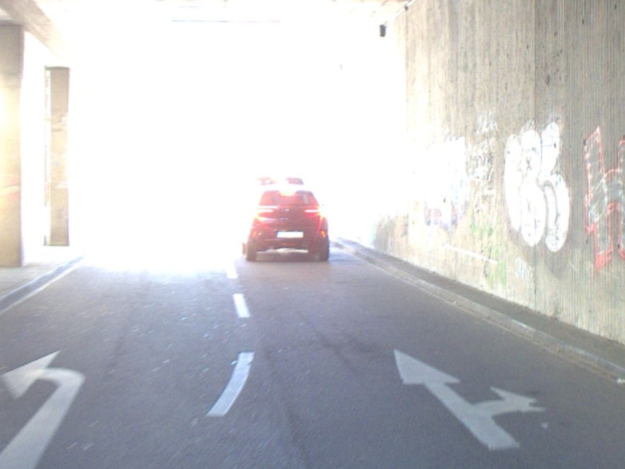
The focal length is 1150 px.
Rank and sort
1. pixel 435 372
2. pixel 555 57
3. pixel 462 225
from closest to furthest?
1. pixel 435 372
2. pixel 555 57
3. pixel 462 225

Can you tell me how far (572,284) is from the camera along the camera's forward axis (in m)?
12.3

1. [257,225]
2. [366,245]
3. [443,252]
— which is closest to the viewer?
[443,252]

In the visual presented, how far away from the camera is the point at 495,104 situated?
15617 millimetres

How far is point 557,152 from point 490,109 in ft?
10.8

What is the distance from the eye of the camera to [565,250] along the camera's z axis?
12667 millimetres

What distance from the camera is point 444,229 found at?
19.2m

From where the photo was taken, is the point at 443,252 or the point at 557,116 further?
the point at 443,252

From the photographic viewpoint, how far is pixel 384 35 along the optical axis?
25.5 meters

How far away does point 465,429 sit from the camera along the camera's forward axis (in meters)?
7.73

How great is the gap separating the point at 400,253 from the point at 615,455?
16826 millimetres

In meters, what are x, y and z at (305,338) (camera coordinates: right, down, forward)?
(-0.07, 1.07, 12.60)

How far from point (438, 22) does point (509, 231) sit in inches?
224

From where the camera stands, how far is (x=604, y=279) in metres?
11.3

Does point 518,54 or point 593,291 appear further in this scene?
point 518,54

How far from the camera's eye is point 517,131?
573 inches

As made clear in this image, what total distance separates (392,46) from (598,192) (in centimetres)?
1357

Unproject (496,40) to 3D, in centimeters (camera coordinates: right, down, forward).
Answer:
(252, -254, 1552)

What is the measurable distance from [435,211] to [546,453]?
13.2 m

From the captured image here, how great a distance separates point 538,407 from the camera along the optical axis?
8.49 meters

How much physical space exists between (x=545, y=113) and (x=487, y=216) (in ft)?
10.1

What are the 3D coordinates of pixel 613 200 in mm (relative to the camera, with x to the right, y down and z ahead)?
(2954, -317, 11037)

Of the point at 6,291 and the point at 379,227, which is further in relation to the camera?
the point at 379,227
